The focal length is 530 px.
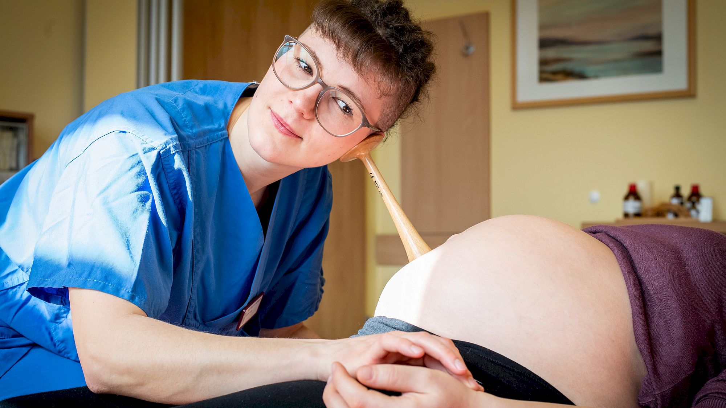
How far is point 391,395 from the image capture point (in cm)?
54

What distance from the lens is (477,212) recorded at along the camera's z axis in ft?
12.4

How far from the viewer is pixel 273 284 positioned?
4.36 feet

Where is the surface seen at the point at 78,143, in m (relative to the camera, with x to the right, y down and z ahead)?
(-0.45, -0.10, 0.84)

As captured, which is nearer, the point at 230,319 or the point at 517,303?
the point at 517,303

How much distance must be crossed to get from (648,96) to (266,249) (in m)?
3.07

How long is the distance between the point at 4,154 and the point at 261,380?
2.09m

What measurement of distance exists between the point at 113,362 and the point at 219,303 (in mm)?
449

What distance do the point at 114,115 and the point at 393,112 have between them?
0.58 m

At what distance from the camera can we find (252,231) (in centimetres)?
109

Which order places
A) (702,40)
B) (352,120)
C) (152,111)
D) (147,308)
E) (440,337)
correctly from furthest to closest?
(702,40)
(352,120)
(152,111)
(147,308)
(440,337)

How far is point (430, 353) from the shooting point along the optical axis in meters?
0.59

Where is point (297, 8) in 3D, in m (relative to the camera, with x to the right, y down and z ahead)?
(-0.35, -1.05, 2.85)

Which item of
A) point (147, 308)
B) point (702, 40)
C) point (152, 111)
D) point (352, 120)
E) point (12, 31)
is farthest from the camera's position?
point (702, 40)

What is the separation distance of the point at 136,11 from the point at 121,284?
199cm

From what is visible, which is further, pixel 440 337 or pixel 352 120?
pixel 352 120

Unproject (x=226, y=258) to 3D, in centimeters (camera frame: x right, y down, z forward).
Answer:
(-28, 11, 109)

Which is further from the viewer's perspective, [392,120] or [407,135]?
[407,135]

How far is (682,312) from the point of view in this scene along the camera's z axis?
68cm

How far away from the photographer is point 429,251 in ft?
3.32

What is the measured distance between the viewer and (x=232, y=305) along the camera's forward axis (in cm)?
113

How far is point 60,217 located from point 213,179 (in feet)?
1.00

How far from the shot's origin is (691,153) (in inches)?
130
